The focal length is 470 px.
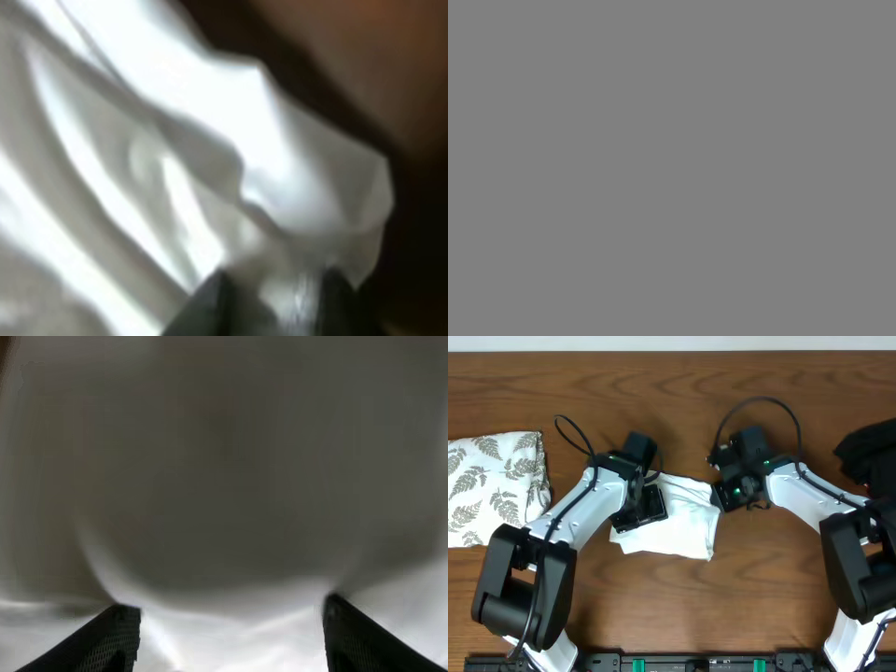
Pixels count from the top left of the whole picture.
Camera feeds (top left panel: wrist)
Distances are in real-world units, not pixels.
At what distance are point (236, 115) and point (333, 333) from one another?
0.161ft

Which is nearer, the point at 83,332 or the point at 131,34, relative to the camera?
the point at 131,34

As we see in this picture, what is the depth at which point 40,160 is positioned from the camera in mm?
124

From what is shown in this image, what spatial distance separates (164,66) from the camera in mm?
107

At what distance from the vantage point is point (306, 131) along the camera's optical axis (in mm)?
97

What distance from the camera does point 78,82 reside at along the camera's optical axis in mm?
118

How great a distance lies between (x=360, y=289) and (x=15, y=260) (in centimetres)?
9.2

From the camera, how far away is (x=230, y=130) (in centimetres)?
10.4

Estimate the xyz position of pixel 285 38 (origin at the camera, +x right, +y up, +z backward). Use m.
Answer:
(0.012, 0.026, -0.092)

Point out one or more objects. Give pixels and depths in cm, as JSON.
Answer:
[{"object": "clothes", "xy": [36, 169], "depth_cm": 12.5}]

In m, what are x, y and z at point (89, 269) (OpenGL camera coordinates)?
(-0.034, -0.026, -0.125)

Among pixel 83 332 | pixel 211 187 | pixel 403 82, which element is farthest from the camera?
pixel 83 332

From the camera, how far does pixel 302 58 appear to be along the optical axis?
0.091 m

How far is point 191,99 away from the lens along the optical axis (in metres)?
0.107

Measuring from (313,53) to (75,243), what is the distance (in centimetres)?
7.7

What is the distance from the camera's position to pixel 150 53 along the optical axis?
10.8 centimetres

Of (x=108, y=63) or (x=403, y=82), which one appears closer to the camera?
(x=403, y=82)
